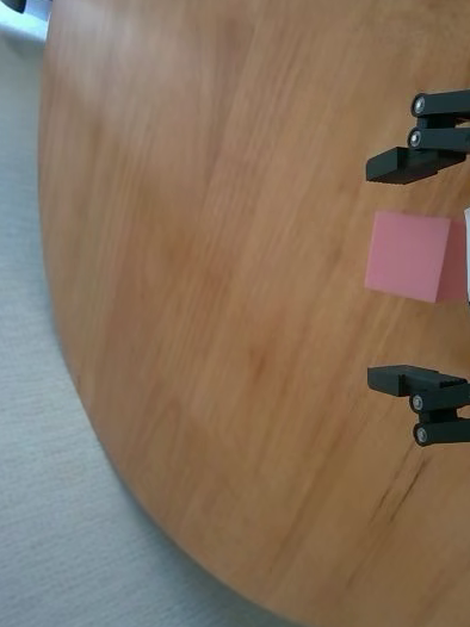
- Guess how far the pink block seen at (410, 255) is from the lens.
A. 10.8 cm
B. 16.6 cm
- B.
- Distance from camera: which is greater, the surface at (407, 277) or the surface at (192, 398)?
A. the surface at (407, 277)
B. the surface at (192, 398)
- B.
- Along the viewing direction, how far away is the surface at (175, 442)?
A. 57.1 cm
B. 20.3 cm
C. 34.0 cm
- C.
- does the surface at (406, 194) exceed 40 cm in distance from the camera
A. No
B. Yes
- A.
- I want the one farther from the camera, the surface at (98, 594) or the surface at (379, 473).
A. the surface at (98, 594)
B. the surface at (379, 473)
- A.
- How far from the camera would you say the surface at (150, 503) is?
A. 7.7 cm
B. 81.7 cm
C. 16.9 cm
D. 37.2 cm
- D.
